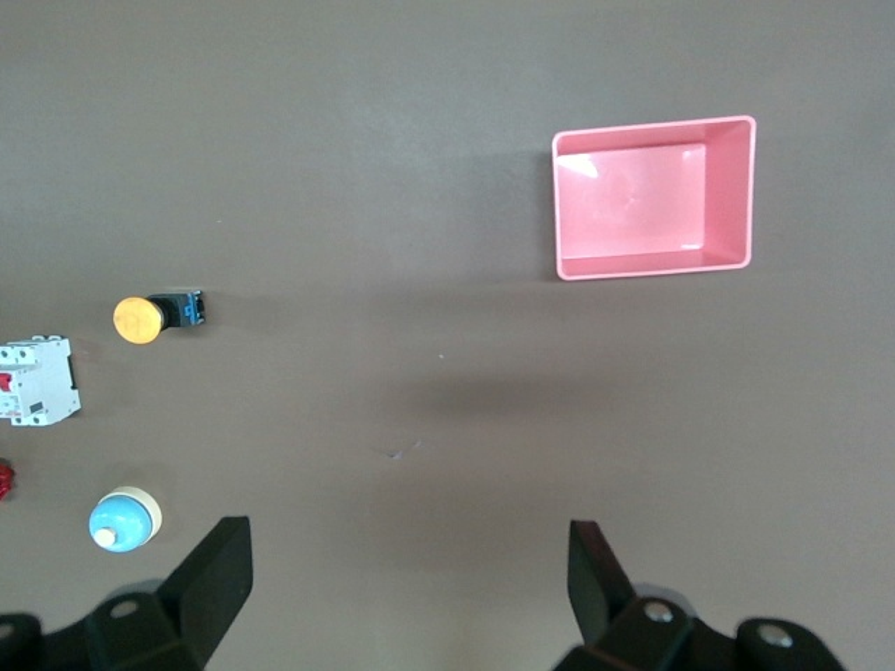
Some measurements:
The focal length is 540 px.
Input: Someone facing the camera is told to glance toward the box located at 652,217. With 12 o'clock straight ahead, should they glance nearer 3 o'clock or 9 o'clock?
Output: 9 o'clock
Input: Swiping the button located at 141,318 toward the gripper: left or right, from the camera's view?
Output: Right
